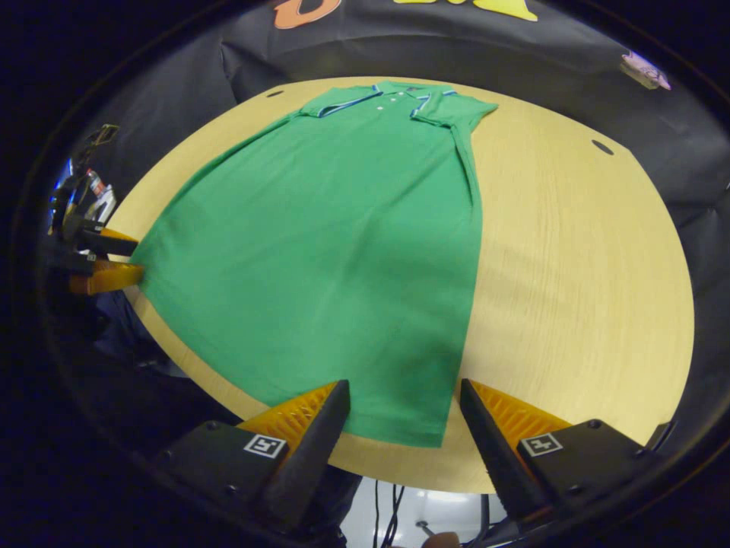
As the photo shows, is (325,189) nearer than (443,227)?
No

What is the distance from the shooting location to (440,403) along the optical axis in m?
0.125

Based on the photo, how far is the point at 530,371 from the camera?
0.124 meters

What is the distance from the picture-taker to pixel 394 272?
0.551 feet

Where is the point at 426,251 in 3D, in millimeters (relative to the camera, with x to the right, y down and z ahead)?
(44, -19, 172)

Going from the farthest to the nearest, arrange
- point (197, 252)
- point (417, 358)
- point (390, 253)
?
1. point (197, 252)
2. point (390, 253)
3. point (417, 358)

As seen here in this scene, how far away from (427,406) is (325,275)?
0.121 m

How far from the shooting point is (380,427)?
0.124 meters

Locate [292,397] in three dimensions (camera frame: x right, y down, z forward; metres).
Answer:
(-0.051, 0.090, 0.138)

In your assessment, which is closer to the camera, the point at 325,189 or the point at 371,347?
the point at 371,347

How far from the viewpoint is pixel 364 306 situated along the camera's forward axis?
0.524 feet

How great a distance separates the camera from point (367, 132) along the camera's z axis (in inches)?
10.40

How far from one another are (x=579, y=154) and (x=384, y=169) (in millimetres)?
330

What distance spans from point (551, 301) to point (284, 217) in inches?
9.25

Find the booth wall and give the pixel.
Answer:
[401, 52]

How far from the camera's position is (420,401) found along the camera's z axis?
0.127 m

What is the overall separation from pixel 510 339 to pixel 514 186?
0.563ft

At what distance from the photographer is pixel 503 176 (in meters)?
0.207
